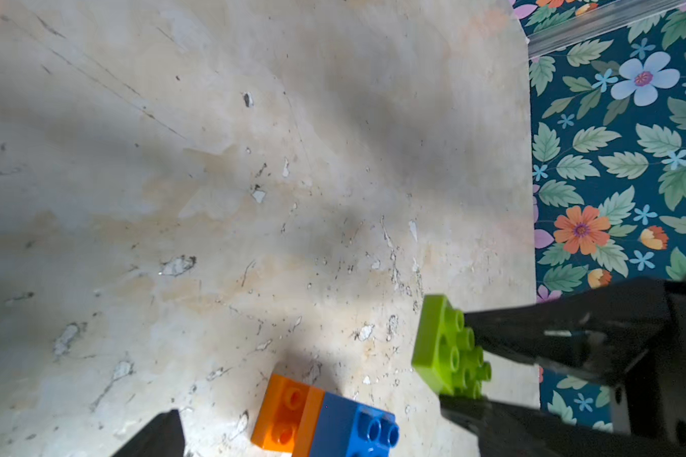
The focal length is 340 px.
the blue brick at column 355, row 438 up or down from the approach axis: Down
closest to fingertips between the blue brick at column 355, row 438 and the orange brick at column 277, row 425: The blue brick
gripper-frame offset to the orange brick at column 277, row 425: 2.9 cm to the left; 6.4 cm down; 4.7 cm forward
